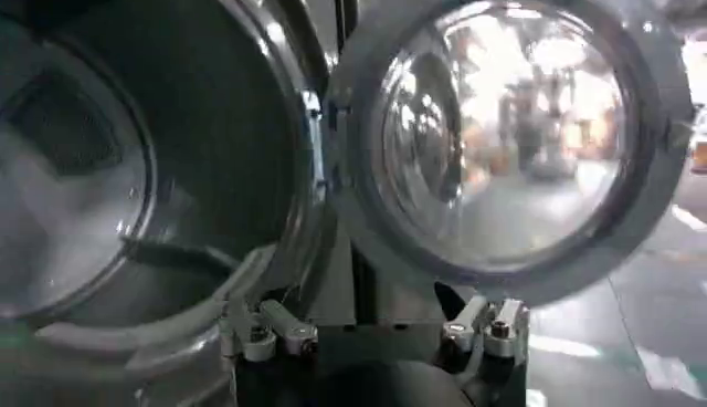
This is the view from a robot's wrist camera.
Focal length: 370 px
Tell me the distance between the camera and the spot at pixel <326, 54>. Report lengths in inches.
=> 22.5 in
depth from camera for the spot at pixel <299, 29>
Report lengths in inches.
=> 20.9 in
Could you work out the distance between the spot at pixel <299, 29> and the spot at pixel <326, 54> (inches)?
=> 2.3 in
Depth reading at the spot at pixel <294, 102> (inches)?
=> 22.0 in
At what distance from the camera does the spot at pixel <270, 20> appear (inches)?
=> 19.7 in
